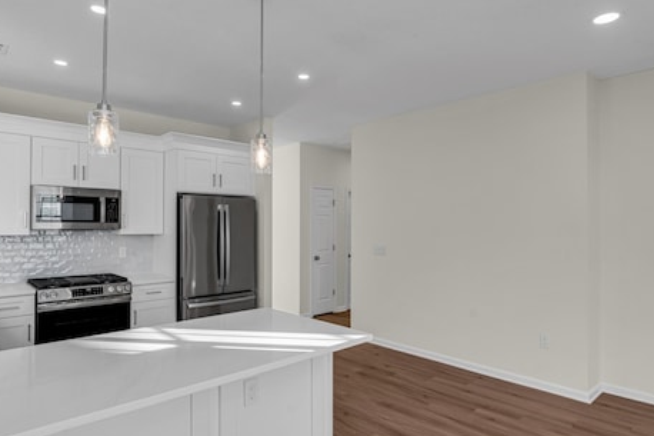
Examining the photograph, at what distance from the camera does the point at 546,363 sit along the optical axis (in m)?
3.68

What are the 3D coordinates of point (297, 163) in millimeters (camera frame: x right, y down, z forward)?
(-439, -812, 6355)

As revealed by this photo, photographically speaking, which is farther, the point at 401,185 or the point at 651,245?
the point at 401,185

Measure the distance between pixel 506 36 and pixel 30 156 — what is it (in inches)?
151

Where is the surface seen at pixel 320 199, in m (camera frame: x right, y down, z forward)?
(-0.10, -0.29, 6.58)

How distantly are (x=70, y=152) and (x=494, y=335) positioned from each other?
4.24 metres

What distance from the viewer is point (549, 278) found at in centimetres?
369

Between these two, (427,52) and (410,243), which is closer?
(427,52)

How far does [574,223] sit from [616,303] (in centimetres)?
79

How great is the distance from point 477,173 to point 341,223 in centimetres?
303

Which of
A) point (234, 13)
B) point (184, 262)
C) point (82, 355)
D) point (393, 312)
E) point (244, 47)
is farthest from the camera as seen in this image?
point (393, 312)

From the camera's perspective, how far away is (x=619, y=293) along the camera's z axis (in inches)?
142

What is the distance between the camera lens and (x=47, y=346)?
186cm

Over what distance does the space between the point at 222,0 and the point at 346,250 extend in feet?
16.6

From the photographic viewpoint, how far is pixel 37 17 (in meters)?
2.53

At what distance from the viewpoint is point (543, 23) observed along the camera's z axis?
2671 mm

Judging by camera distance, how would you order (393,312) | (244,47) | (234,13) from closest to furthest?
(234,13)
(244,47)
(393,312)

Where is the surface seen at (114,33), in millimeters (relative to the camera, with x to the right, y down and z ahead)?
(-1376, -1195, 2748)

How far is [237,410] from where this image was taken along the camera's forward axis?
6.15ft

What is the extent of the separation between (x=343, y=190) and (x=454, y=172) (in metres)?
2.80

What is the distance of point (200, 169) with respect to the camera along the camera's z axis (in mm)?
4406

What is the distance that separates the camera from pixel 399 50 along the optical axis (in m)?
3.07
